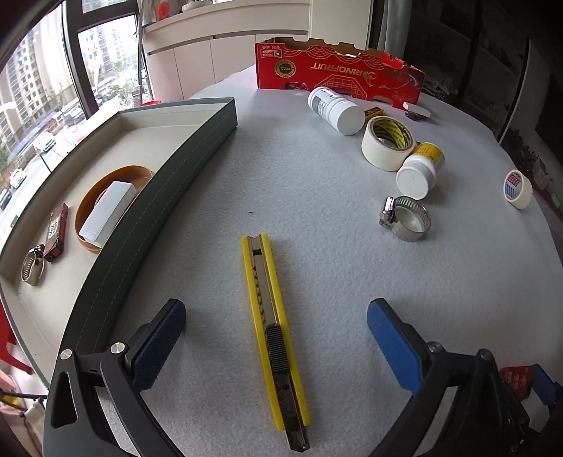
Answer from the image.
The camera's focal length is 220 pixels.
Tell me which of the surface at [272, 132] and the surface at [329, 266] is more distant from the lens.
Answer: the surface at [272, 132]
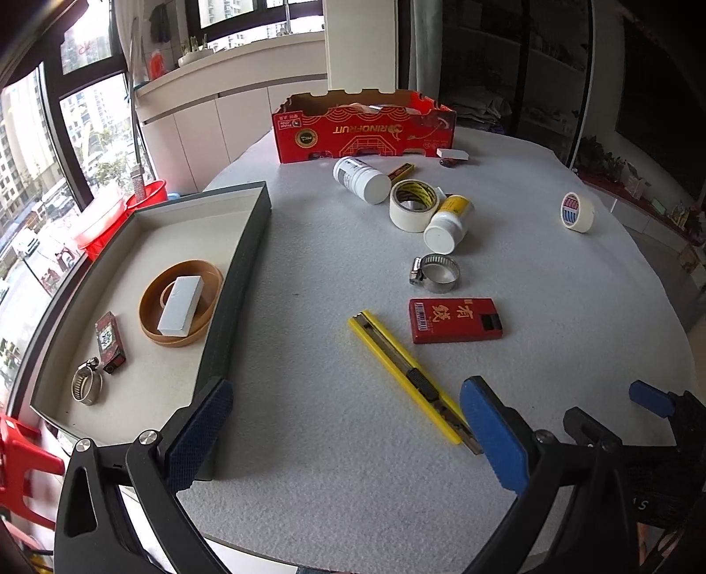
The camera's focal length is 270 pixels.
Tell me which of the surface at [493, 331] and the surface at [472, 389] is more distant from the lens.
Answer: the surface at [493, 331]
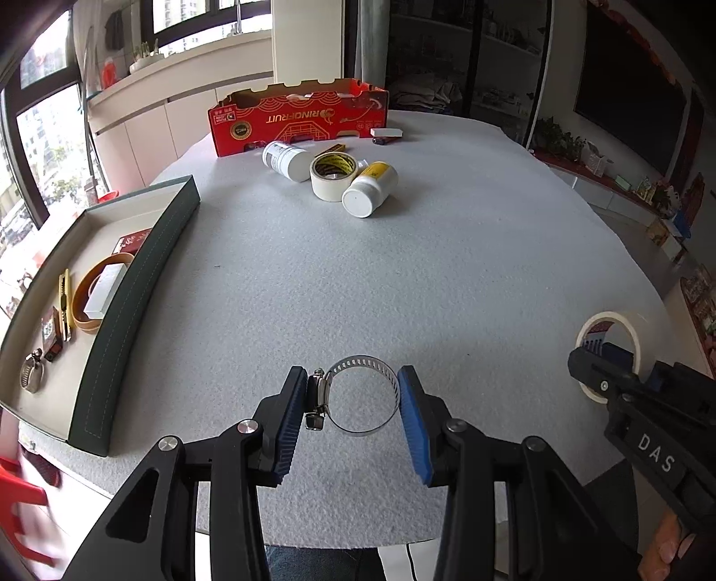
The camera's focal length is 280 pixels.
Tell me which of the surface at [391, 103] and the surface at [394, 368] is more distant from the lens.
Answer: the surface at [391, 103]
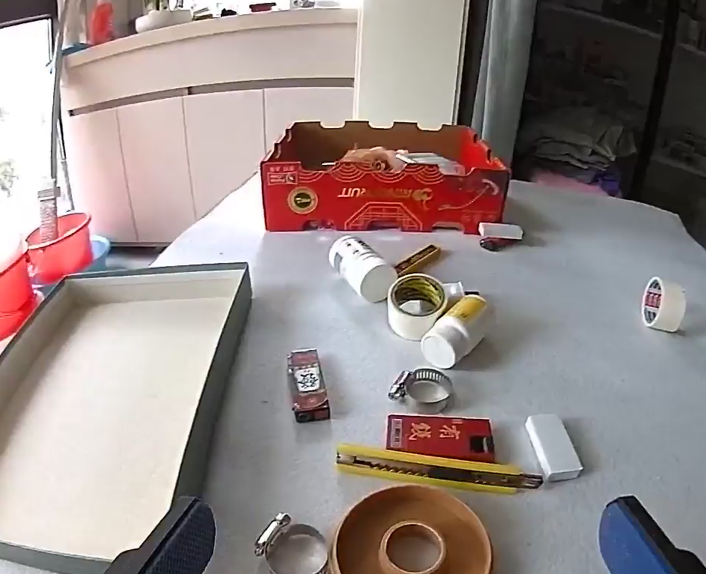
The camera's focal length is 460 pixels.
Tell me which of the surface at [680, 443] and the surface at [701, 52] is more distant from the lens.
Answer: the surface at [701, 52]
